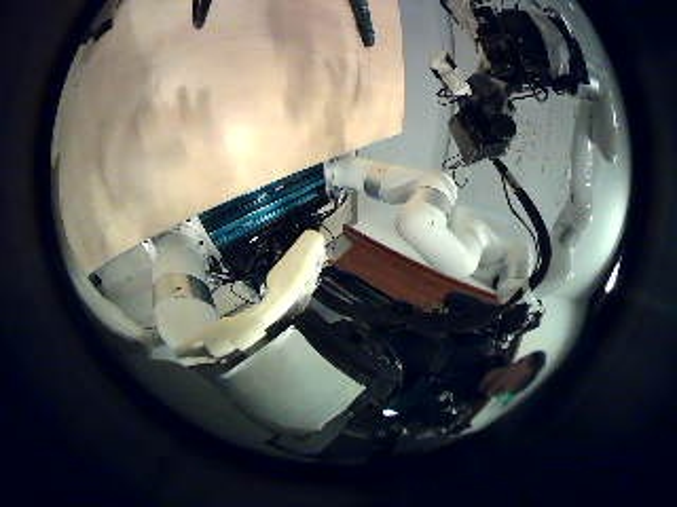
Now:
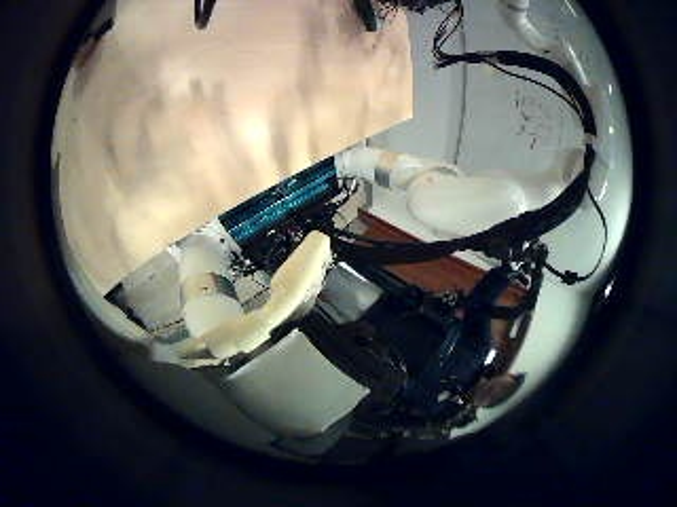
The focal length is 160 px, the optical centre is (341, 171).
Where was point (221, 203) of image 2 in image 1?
[205, 202]
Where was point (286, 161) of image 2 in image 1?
[275, 164]
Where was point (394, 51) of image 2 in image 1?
[388, 67]
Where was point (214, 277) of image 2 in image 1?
[192, 280]
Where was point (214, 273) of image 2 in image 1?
[193, 276]
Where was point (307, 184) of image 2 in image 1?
[295, 192]
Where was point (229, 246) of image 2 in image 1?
[208, 249]
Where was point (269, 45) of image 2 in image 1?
[271, 48]
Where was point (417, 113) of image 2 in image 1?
[406, 128]
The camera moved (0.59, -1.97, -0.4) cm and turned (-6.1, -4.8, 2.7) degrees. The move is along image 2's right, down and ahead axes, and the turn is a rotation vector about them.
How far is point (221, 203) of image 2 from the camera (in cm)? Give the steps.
Match in image 1: (205, 202)
Lens distortion: too large to triangulate
Depth: about 23.3 cm
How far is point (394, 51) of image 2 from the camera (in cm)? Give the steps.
Match in image 1: (388, 67)
Lens distortion: too large to triangulate
Depth: about 44.0 cm
